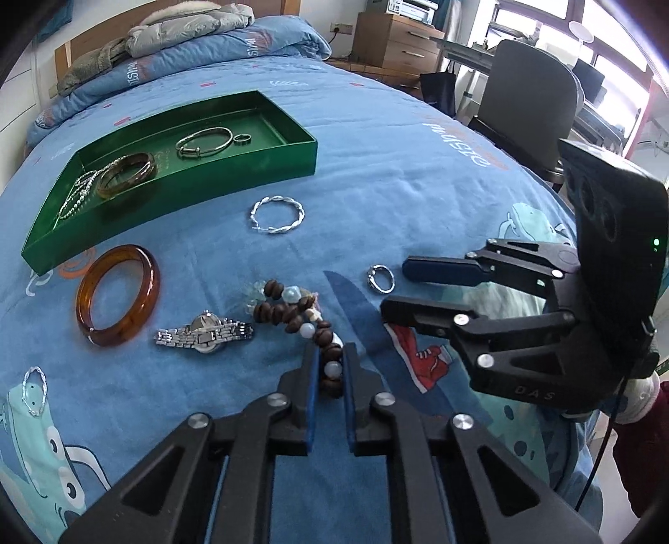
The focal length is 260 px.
Along the camera's viewing axis, the spot at column 272, row 224 is 176 millimetres out.
From the viewpoint of this photo, the spot at column 411, row 415 is 67 millimetres away.
From the camera's viewpoint, the closer of the spot at column 408, row 271 and the spot at column 400, row 88 is the spot at column 408, row 271.
Going straight from the spot at column 333, row 68 to the spot at column 274, row 435 covers 1072 millimetres.
